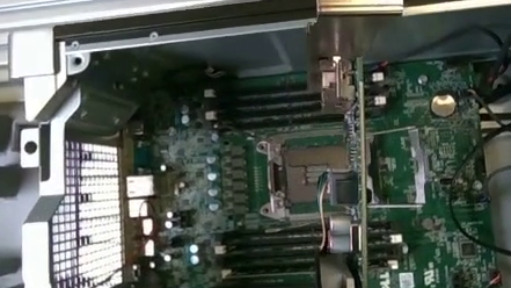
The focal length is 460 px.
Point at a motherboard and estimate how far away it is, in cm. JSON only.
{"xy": [262, 171], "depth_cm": 40.5}
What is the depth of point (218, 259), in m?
0.401
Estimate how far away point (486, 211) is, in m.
0.379
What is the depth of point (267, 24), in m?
0.261
